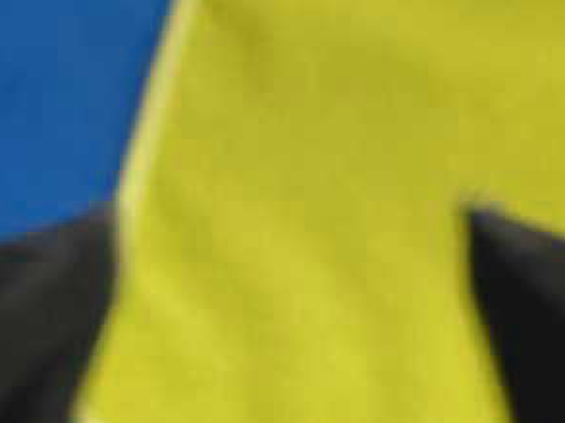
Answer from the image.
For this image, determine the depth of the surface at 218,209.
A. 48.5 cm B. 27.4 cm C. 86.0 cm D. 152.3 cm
B.
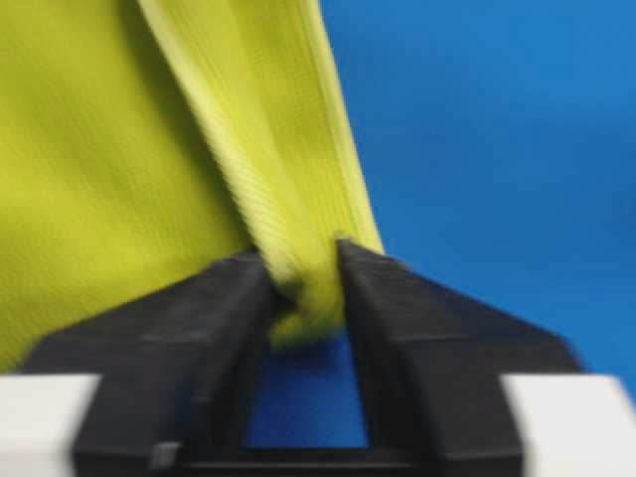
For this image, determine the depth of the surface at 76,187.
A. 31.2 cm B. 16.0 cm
B.
